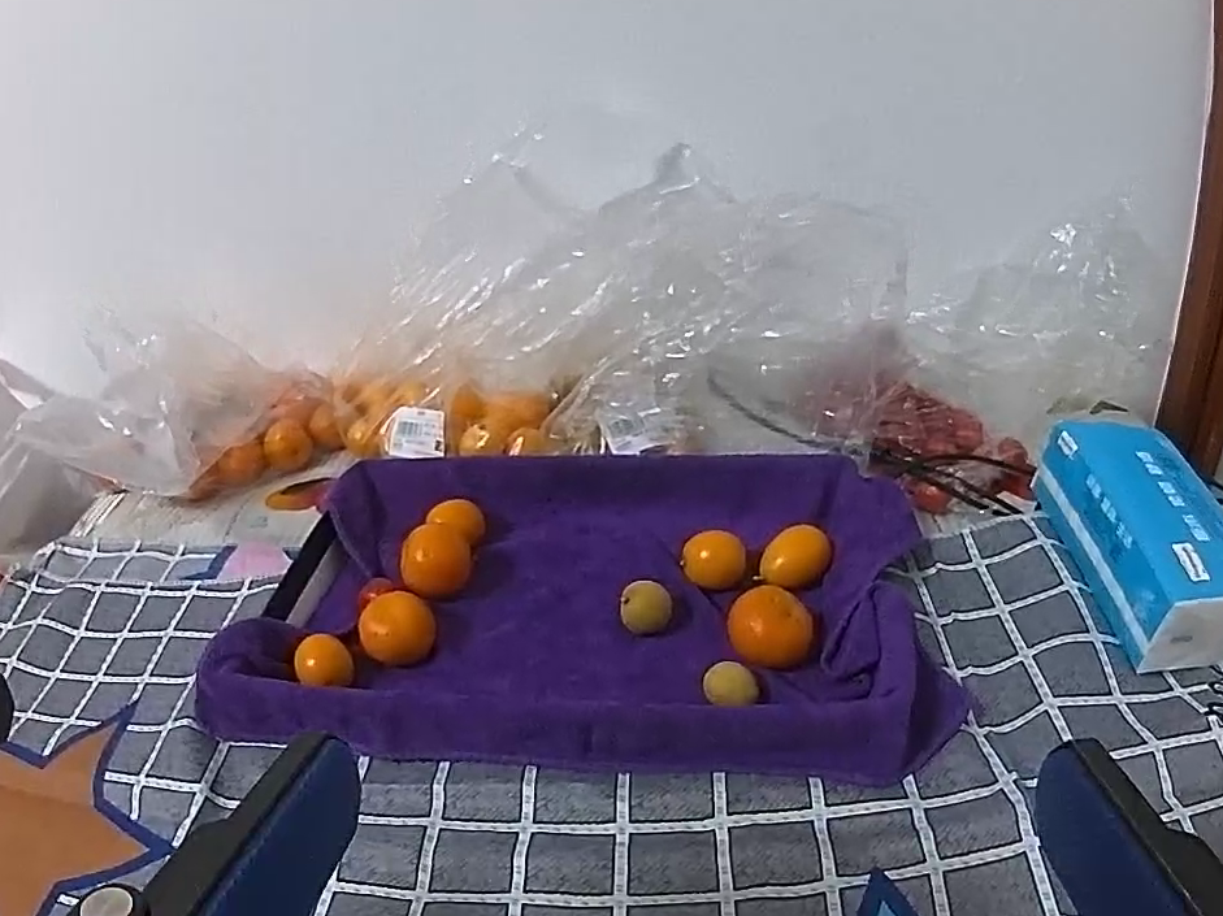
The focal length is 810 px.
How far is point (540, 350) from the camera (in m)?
0.554
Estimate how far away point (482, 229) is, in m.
0.503
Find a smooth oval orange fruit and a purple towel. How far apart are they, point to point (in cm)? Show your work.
Smooth oval orange fruit: pixel (766, 621), depth ≈ 38.1 cm
Purple towel: pixel (536, 673), depth ≈ 39.3 cm
Difference in the image plane ≈ 11.7 cm
Depth difference = 39.3 − 38.1 = 1.2 cm
Distance = √(difference in the image plane² + depth difference²) = √(11.7² + 1.2²) = 11.8 cm
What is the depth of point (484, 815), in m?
0.331
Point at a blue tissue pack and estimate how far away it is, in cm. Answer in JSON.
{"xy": [1185, 591], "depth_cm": 34.0}
